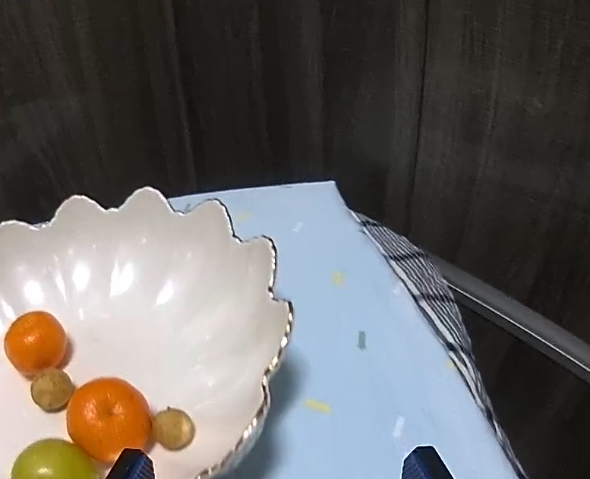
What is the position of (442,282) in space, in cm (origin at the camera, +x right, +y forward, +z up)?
(11.7, 35.7, -3.1)

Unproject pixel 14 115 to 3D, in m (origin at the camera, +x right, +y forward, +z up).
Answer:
(-0.334, 0.484, 0.167)

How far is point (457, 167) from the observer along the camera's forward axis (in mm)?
390

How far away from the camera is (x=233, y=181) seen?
662mm

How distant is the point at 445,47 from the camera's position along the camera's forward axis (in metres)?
0.345

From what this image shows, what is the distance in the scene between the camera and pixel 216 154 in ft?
2.166

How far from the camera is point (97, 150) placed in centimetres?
59.1

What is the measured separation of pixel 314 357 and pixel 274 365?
3.14 inches

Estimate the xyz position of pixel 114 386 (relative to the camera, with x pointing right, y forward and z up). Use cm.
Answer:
(-9.6, 22.4, -7.5)

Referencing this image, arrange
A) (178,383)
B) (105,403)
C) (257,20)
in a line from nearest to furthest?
(105,403) → (178,383) → (257,20)

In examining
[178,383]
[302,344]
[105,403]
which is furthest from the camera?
[302,344]

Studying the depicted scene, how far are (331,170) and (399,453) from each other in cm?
33.8

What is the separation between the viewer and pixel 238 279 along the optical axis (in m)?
0.294

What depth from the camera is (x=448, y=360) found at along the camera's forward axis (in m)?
0.279

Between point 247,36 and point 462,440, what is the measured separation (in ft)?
1.521

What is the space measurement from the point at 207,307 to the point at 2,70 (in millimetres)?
407

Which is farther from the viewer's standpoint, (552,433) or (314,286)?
(552,433)

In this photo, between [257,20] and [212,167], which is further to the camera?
[212,167]

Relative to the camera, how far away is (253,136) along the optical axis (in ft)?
1.912

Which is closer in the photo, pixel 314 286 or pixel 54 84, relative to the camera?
pixel 314 286

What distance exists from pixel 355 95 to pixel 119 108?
33.3 centimetres

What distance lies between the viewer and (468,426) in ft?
0.781

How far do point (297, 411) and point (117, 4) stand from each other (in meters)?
0.541
